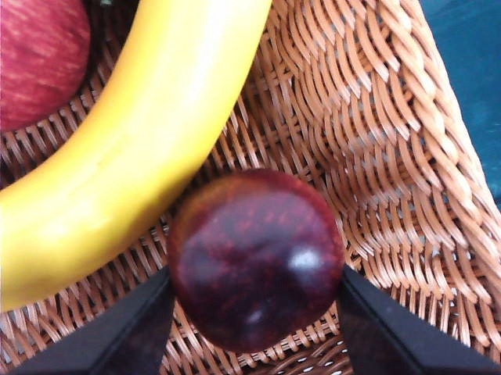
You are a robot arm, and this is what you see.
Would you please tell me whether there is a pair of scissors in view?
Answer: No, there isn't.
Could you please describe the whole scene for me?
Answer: A woven wicker basket holds a yellow banana, a dark red plum-like fruit and part of a reddish fruit at the upper left. Two dark gripper fingers reach in from the bottom edge on either side of the dark red fruit. A blue surface shows beyond the basket's rim on the right.
How wide does the plum near (257, 259) measure? Roughly is fine.
Answer: 53 millimeters.
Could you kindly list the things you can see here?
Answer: Banana, dark red plum-like fruit, reddish fruit, wicker basket, gripper fingers, blue surface
How far away does the plum near (257, 259) sit from the point where this was shot? Roughly is fine.
Answer: 96 millimeters.
